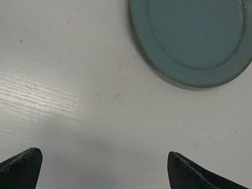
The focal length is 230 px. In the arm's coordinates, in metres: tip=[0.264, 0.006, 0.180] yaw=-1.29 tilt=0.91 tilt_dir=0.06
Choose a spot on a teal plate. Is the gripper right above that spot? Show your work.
Teal plate: pixel (196, 32)
Going straight down, the gripper lands at: (75, 141)
Offset right in the picture ≈ 0.173 m
Offset up in the picture ≈ 0.158 m
Picture right, in the arm's axes = (cos(yaw), sin(yaw)) = (cos(-1.29), sin(-1.29)) = (0.277, -0.961)
Picture up, in the arm's axes = (-sin(yaw), cos(yaw)) = (0.961, 0.277)
Move = offset right × picture right + offset up × picture up = 0.173 × (0.277, -0.961) + 0.158 × (0.961, 0.277) = (0.200, -0.122) m
New position = tip + move = (0.264, 0.006) + (0.200, -0.122) = (0.464, -0.116) m
Length of the move = √(0.200² + (-0.122)²) = 0.234 m
Lined up (within 0.02 m)? 0.234 ≥ 0.02, so no
